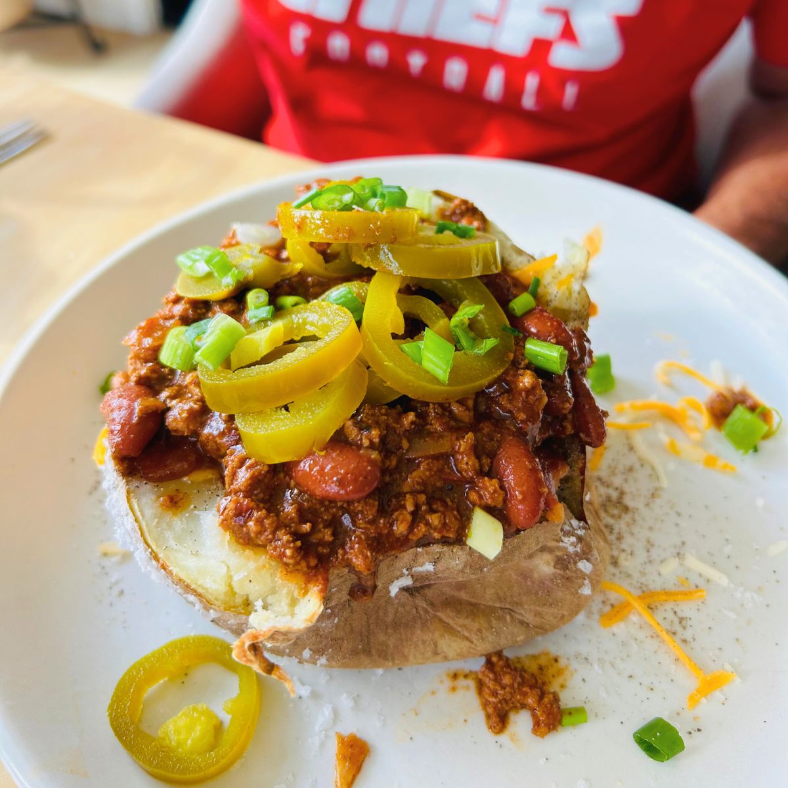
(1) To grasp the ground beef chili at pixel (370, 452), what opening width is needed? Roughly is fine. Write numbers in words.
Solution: Nine centimetres
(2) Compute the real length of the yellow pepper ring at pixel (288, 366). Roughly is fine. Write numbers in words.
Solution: Three centimetres
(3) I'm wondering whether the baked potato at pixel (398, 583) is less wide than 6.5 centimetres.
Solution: No
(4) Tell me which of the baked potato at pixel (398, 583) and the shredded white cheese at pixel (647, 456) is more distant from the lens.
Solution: The shredded white cheese
